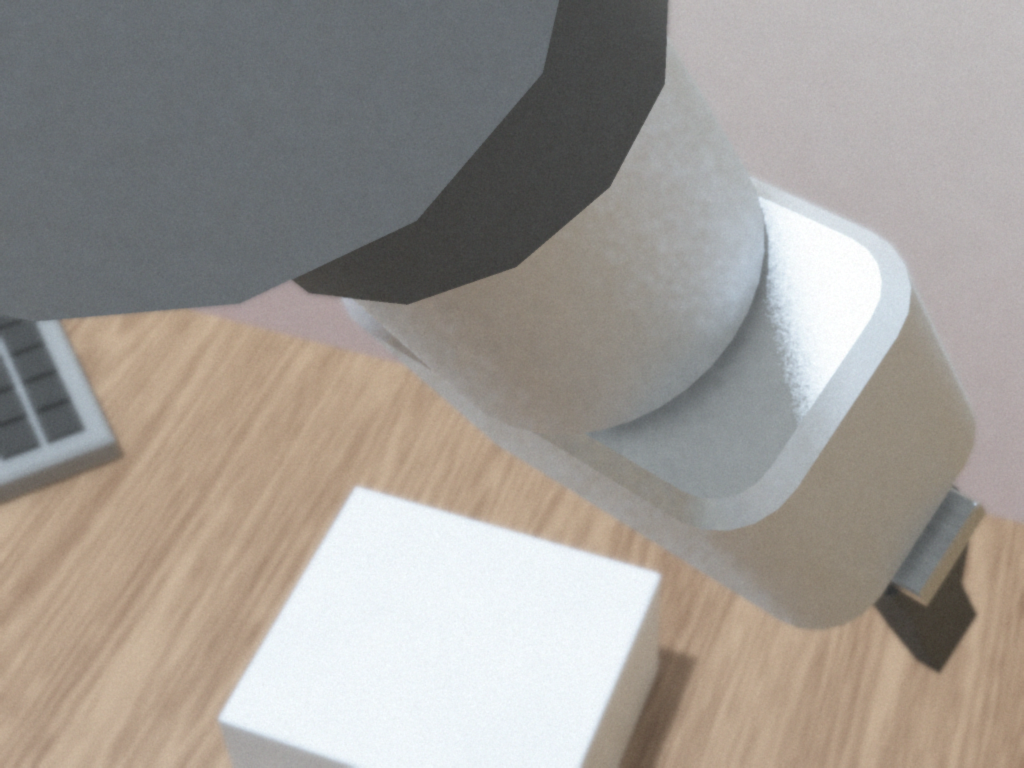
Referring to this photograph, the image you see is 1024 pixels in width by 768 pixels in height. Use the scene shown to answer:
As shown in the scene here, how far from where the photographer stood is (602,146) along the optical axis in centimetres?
18.9

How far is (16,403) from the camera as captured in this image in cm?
72.9

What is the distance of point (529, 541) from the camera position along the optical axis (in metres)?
0.614

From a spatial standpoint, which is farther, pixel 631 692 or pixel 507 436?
pixel 631 692

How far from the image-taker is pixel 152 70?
0.132 metres

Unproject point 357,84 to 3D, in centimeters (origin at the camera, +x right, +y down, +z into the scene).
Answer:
(-1.2, -2.3, 13.4)

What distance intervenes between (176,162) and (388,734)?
17.43 inches

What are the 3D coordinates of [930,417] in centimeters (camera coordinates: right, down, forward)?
(6.2, 0.5, 25.9)

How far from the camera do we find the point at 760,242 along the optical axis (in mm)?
241

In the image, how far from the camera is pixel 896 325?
23.7cm

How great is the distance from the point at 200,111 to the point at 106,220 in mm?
14

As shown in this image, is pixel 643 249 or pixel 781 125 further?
pixel 781 125

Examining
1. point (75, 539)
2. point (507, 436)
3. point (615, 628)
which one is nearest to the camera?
point (507, 436)

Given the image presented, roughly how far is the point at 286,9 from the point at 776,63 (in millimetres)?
736

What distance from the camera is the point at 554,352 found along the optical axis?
8.67 inches

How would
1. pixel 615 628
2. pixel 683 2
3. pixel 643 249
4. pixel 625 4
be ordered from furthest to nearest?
pixel 683 2, pixel 615 628, pixel 643 249, pixel 625 4

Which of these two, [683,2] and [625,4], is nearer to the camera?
[625,4]

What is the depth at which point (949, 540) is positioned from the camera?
28.0 centimetres

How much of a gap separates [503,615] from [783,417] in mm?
367

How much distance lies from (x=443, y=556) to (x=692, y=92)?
0.405 metres

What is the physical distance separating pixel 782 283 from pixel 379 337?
0.215 ft

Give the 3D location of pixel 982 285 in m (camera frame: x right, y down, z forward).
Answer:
(0.240, -0.050, 0.888)

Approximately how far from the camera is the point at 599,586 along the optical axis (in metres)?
0.599
